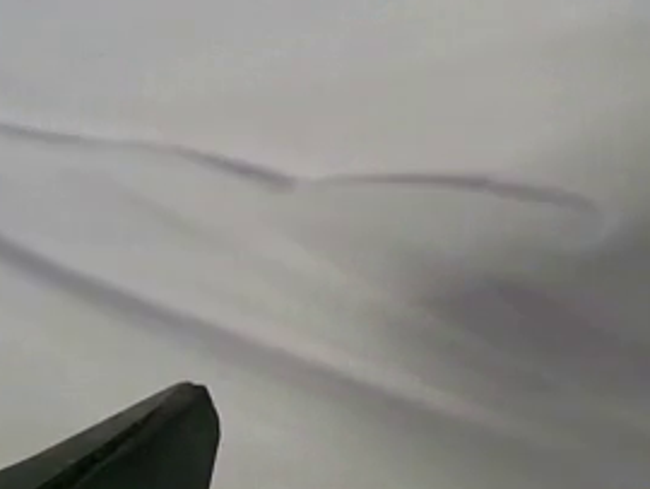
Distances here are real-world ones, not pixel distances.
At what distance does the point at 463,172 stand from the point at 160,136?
76mm

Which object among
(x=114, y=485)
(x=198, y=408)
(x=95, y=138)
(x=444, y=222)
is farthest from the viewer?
(x=95, y=138)

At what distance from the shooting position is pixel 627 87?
0.623 ft

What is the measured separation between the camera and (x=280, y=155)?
228 mm

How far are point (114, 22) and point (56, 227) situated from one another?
0.194 feet

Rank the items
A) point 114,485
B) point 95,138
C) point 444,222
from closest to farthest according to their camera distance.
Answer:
point 114,485 < point 444,222 < point 95,138

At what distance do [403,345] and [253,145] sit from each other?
0.06 meters

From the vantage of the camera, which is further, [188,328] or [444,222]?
[188,328]

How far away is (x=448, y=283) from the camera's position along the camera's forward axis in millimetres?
222

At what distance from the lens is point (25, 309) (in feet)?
0.91

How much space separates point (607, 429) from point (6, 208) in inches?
6.55

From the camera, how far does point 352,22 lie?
21.0 cm

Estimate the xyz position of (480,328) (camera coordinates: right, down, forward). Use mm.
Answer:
(37, 20, 223)

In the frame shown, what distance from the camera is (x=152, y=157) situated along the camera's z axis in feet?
0.80

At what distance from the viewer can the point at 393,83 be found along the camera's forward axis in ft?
0.69

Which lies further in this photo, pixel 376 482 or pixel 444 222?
pixel 376 482

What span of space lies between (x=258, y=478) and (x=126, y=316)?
57 millimetres

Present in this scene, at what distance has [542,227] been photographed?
208mm

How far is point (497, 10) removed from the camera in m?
0.20

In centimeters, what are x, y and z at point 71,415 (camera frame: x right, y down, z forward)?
(-7.2, 5.0, 28.7)

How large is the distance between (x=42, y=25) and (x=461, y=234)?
111 mm

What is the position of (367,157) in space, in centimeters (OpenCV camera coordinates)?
(1.0, -2.0, 21.9)

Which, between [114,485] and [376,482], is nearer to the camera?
[114,485]
